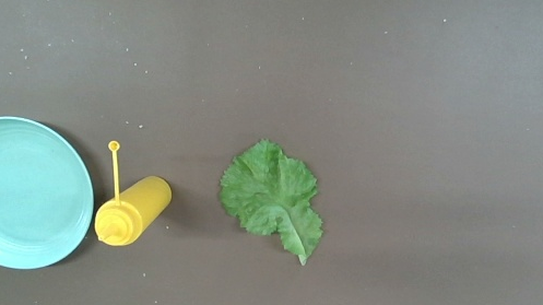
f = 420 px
If someone said the yellow squeeze bottle seen at (125, 215) is to the right of the lettuce in this photo, would they be right? No
Which direction of camera yaw, right or left, would bring the mint-green plate seen at (13, 183) closer to the middle of the image? Left
If I want to set a napkin beside the yellow squeeze bottle seen at (125, 215) on the side facing the lettuce, which side of the yellow squeeze bottle seen at (125, 215) is that in the image, left or right? Right
